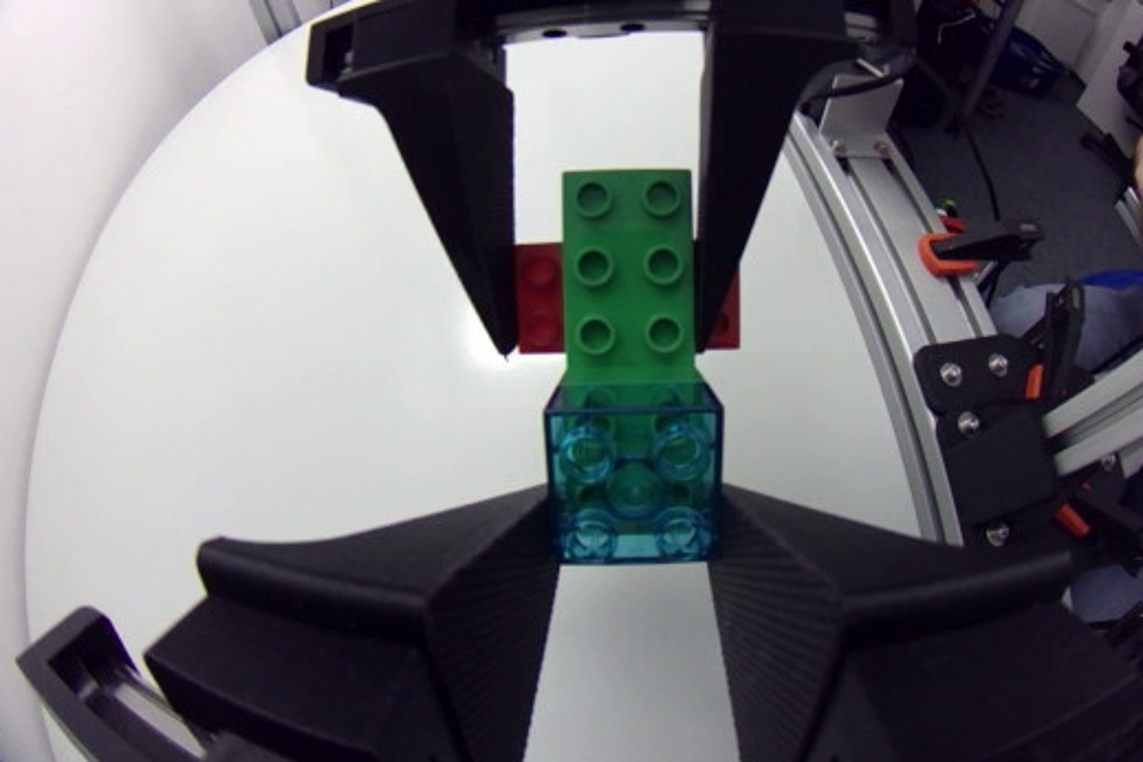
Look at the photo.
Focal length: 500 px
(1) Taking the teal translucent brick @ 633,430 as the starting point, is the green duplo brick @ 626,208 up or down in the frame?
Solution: Up.
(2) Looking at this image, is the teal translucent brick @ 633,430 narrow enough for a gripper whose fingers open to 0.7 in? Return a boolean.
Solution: False
